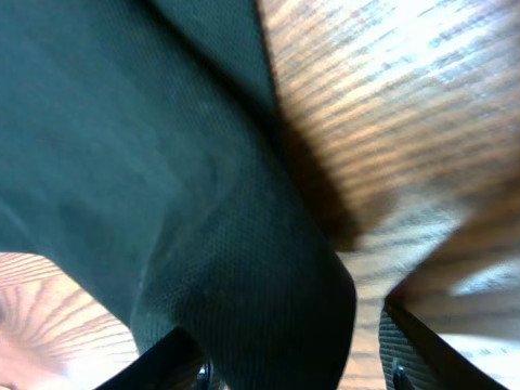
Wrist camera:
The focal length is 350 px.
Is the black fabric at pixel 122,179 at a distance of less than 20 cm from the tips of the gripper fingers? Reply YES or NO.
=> YES
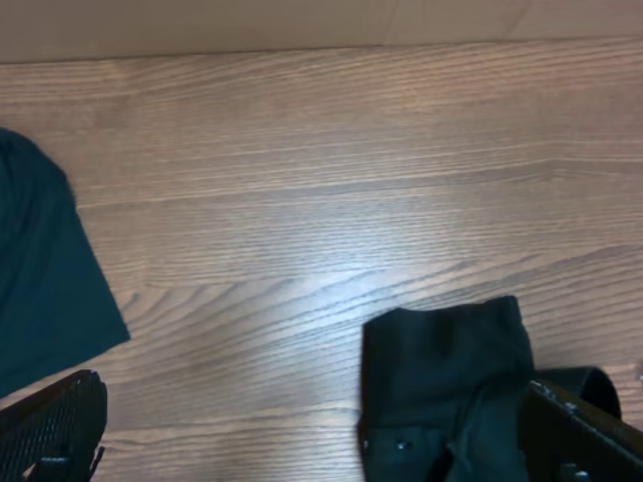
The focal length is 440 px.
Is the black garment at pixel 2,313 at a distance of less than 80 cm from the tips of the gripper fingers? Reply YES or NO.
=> YES
